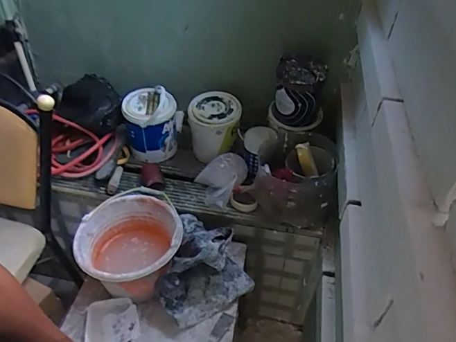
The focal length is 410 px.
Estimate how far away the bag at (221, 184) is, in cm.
130.1
